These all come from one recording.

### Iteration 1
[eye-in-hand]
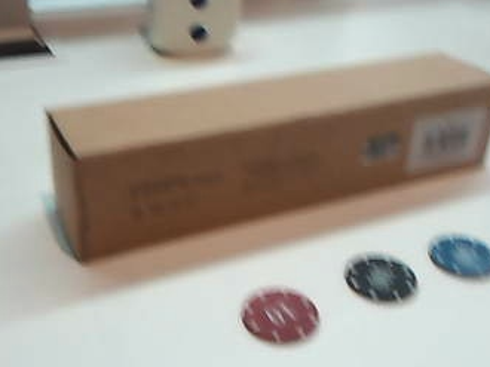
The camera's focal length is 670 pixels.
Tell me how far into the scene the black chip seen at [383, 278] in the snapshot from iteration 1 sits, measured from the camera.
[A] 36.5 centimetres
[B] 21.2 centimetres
A

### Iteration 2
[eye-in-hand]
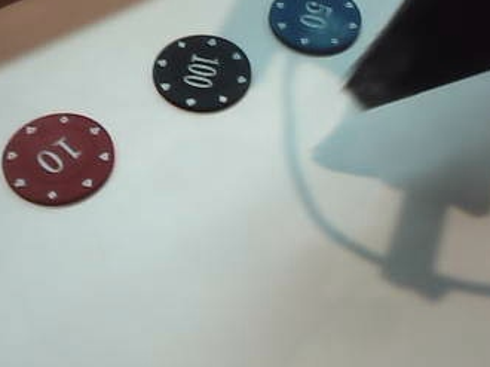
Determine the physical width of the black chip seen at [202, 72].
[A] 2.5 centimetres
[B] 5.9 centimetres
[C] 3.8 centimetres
C
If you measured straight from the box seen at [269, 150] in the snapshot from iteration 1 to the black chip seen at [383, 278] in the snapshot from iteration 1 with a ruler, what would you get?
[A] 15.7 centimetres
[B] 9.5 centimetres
B
